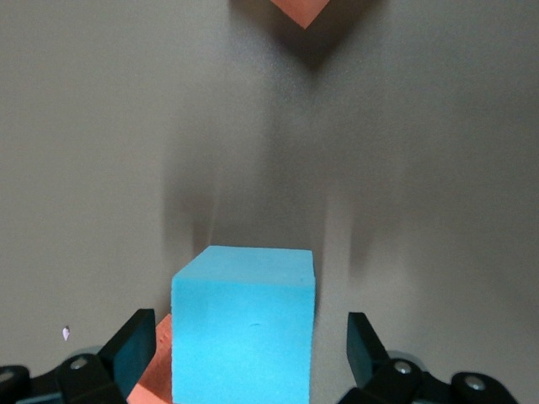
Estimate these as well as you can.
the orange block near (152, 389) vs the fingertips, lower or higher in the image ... lower
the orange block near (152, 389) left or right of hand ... left
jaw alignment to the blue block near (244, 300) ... left by 0.1 centimetres; up by 2.4 centimetres
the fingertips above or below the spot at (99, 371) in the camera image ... above
